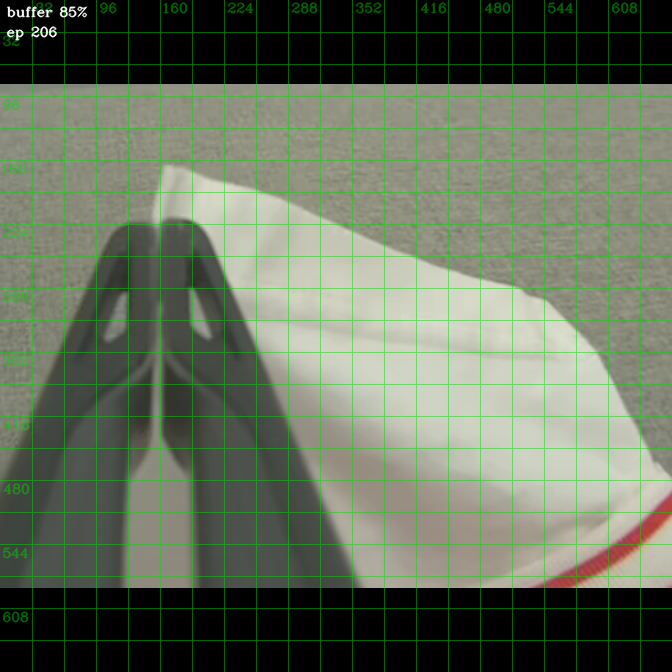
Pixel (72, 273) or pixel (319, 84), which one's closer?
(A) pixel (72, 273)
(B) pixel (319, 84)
A
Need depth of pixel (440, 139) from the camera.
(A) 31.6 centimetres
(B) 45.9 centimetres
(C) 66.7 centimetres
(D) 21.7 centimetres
A
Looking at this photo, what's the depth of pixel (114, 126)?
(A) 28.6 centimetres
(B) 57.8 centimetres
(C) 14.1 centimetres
A
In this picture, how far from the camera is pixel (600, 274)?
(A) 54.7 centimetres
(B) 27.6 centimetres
B
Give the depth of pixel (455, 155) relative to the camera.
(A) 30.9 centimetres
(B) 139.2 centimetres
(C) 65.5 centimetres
A
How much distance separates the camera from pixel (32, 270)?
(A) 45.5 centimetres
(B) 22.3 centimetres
B
